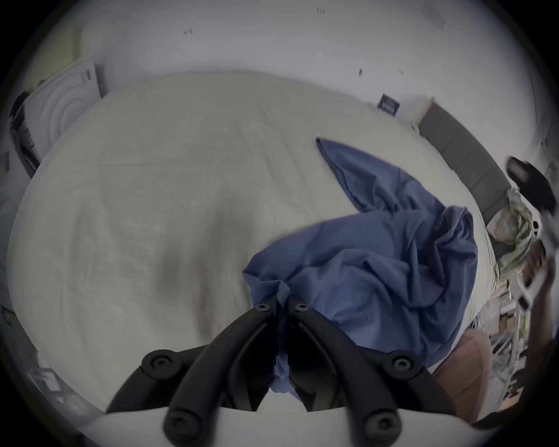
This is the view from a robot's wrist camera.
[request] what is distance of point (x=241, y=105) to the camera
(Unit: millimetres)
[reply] 324 mm.
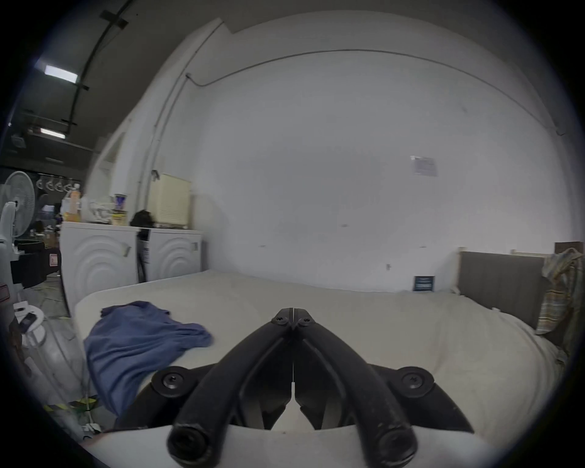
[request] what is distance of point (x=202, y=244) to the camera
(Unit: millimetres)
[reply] 1657 mm.
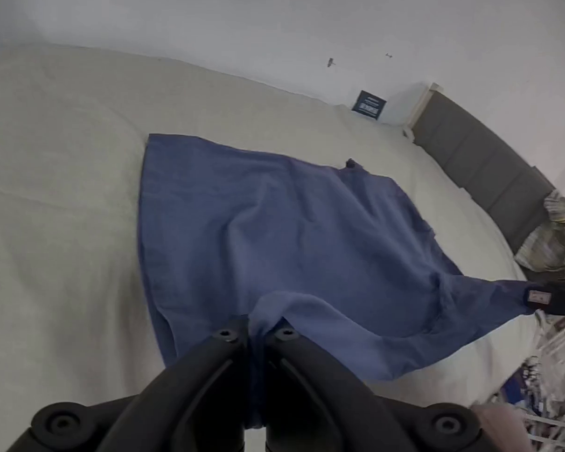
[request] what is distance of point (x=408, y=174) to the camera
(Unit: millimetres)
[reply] 824 mm.
